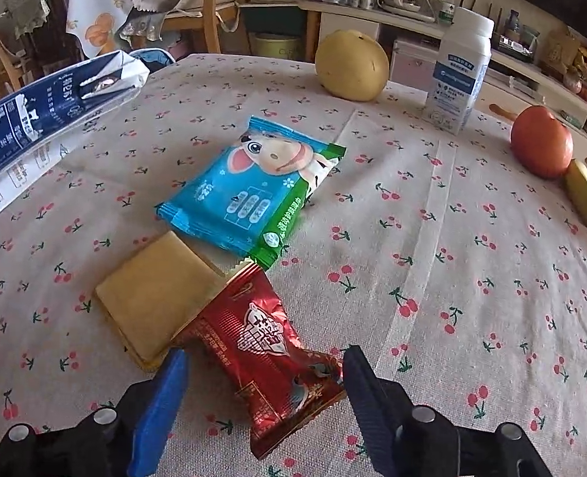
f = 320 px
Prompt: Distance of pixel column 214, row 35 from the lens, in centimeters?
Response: 109.1 cm

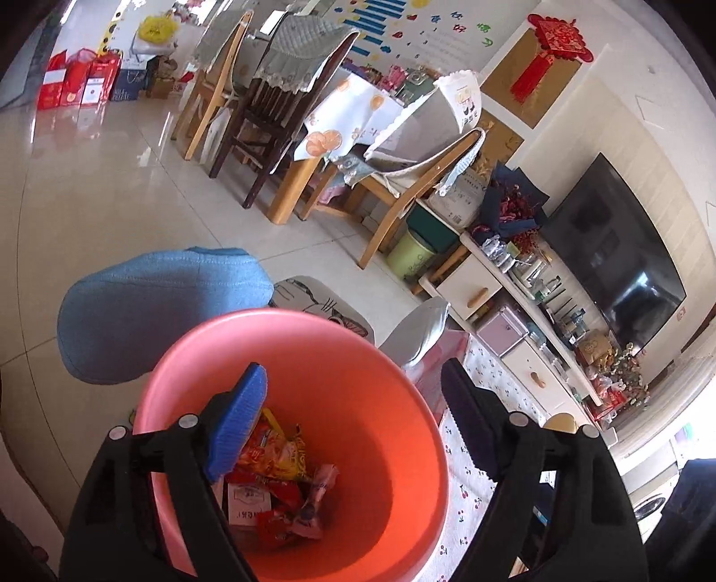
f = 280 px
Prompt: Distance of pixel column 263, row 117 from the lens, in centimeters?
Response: 101.0 cm

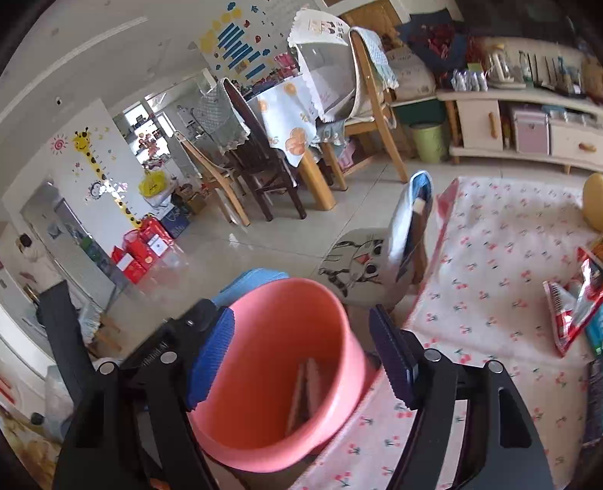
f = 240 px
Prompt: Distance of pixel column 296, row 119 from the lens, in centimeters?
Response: 105.3 cm

